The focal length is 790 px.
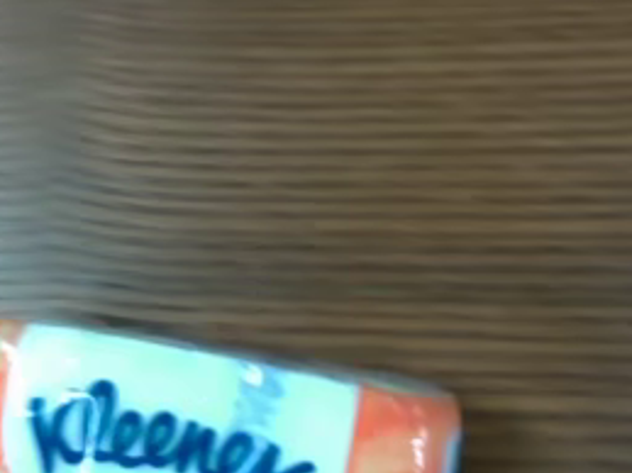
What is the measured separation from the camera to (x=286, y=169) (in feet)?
0.366

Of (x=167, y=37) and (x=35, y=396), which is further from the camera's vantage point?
(x=167, y=37)

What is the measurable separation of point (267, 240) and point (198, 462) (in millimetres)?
39

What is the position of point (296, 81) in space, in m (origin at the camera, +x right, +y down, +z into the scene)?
(-0.003, -0.022, 0.114)

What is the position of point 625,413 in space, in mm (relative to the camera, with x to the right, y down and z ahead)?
(39, 23, 105)

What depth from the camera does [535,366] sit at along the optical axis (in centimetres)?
10.6

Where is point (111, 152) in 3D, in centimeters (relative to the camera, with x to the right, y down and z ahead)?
(-3.0, -1.2, 11.2)

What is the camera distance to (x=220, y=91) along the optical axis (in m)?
0.114

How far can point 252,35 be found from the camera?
115 millimetres

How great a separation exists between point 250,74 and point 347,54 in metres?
0.014

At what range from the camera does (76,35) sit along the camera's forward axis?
0.379ft

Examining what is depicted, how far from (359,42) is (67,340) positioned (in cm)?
6.1

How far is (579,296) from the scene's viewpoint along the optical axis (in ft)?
0.354

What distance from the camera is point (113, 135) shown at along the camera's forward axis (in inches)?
4.43

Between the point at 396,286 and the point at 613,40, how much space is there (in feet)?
0.148

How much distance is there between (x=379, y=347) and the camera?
4.20 inches

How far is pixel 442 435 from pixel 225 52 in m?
0.063

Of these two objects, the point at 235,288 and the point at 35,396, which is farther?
the point at 235,288

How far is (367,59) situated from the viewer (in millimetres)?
115

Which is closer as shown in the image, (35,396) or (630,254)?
(35,396)

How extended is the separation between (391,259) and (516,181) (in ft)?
0.065
